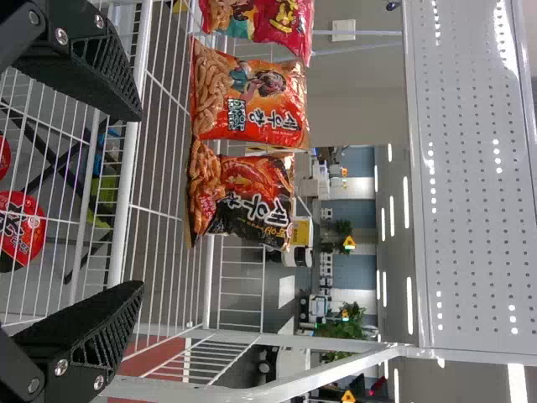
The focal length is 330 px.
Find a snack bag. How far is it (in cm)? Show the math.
Position in the image: (247, 101)
Endpoints: (190, 89), (305, 99)
Size in the image = sqrt((305 - 190)**2 + (99 - 89)**2) = 115 px
Real size ~ 19.8 cm
Distance = focal length * real size / size in the image = 330 * 19.8 / 115 = 56.8 cm
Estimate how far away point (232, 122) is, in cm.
52.4
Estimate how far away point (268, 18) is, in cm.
57.0
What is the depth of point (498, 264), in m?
0.494
